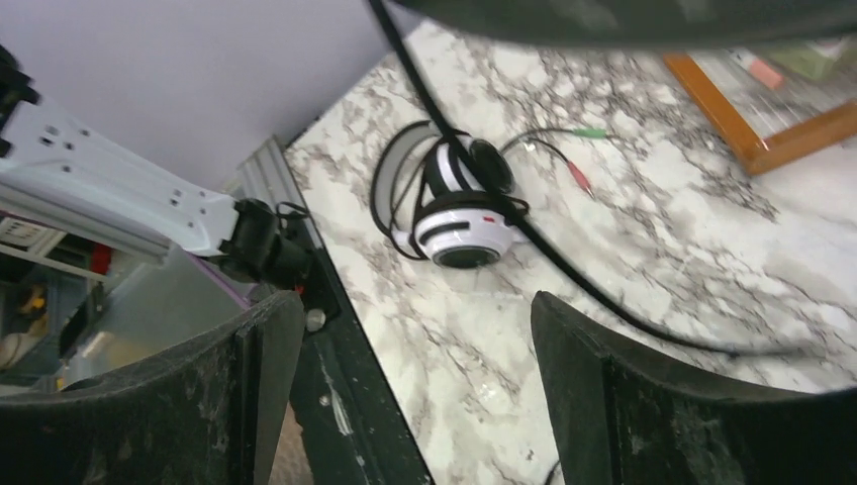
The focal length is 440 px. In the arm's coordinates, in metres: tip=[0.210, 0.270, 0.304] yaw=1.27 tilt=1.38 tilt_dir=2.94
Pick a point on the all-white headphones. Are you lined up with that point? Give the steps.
All-white headphones: at (462, 234)
Spot straight below the gripper: (579, 404)
Offset right in the image ≈ -0.066 m
Offset up in the image ≈ 0.141 m
Image right, in the arm's axes = (cos(yaw), sin(yaw)) = (cos(1.27), sin(1.27)) = (0.296, 0.955)
Image up, in the arm's axes = (-sin(yaw), cos(yaw)) = (-0.955, 0.296)
Move = offset right × image right + offset up × image up = -0.066 × (0.296, 0.955) + 0.141 × (-0.955, 0.296) = (-0.154, -0.021) m
New position = tip + move = (0.210, 0.270) + (-0.154, -0.021) = (0.056, 0.249) m
Length of the move = √((-0.154)² + (-0.021)²) = 0.155 m
Lined up (within 0.02 m)? 0.155 ≥ 0.02, so no
